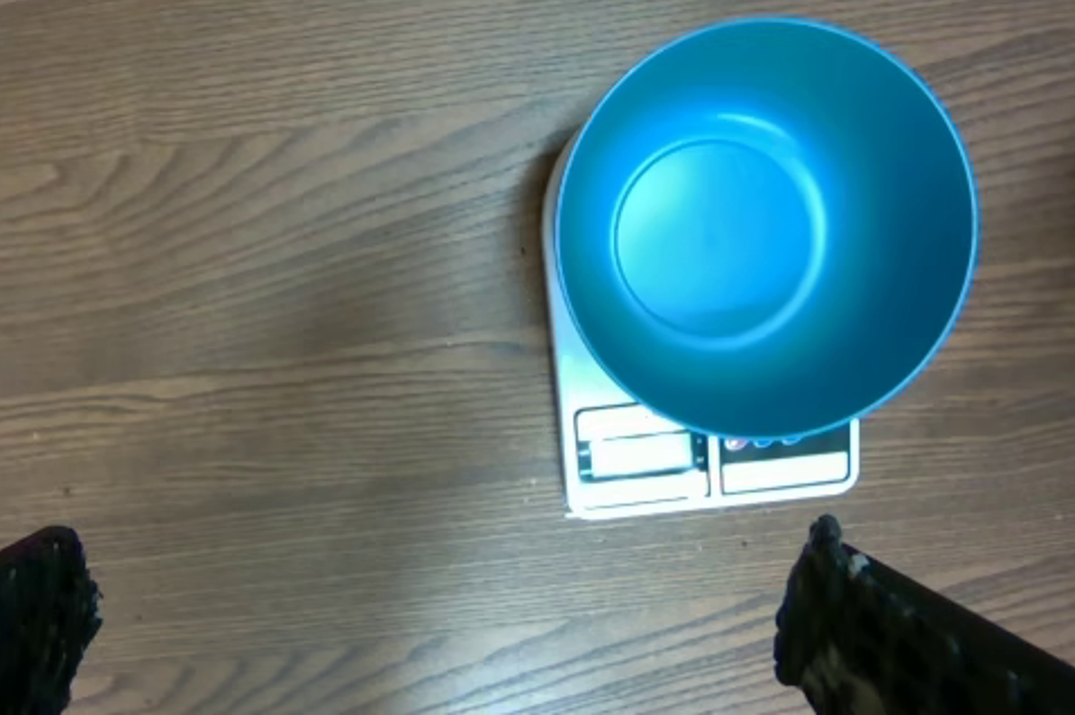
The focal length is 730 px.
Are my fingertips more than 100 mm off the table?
yes
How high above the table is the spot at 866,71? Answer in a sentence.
It's 95 mm up.
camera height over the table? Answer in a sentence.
It's 392 mm up.
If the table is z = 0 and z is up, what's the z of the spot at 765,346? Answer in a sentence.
Its height is 40 mm.
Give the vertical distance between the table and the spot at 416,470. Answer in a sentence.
It's 0 mm up.
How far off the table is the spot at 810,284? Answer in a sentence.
Its height is 37 mm.
